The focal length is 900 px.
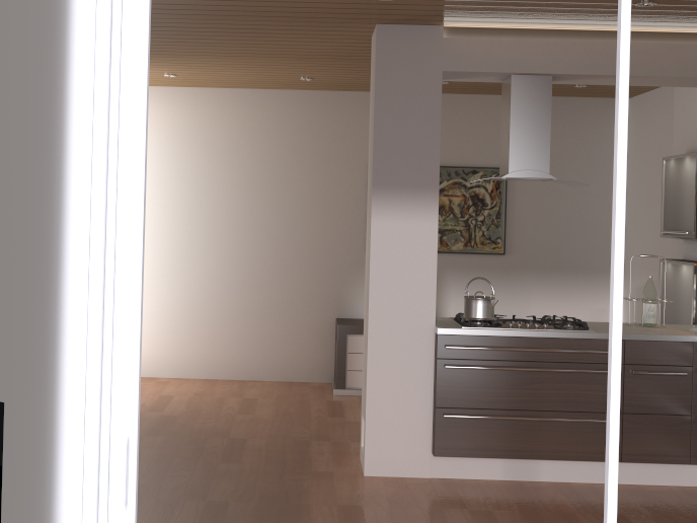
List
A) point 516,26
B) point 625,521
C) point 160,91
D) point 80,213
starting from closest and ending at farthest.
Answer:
point 80,213 < point 625,521 < point 516,26 < point 160,91

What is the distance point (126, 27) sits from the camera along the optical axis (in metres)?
1.91

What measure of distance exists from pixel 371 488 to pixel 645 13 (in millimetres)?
3053

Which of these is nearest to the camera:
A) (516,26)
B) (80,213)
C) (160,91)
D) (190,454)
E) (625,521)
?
(80,213)

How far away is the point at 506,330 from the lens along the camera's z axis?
5376mm

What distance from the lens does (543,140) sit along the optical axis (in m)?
5.48

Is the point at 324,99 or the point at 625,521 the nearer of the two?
the point at 625,521

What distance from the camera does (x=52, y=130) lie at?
1.89 metres

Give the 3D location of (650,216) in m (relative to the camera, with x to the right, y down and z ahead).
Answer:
(2.57, -0.39, 7.84)

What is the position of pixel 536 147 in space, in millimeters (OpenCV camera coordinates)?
(1132, -691, 5479)

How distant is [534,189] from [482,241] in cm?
68

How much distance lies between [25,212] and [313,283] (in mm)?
6451

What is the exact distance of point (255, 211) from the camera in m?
8.27

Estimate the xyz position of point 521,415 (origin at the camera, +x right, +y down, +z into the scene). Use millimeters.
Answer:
(1009, 897, 5404)

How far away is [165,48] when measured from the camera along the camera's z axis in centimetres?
622

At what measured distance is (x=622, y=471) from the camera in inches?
218

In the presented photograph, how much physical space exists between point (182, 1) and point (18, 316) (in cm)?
330

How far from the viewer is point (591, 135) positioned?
837cm

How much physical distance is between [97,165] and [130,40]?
0.93 ft

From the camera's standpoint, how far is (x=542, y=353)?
5.39 metres

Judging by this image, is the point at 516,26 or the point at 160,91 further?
the point at 160,91

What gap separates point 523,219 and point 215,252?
9.38 feet

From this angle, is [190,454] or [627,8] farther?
[190,454]
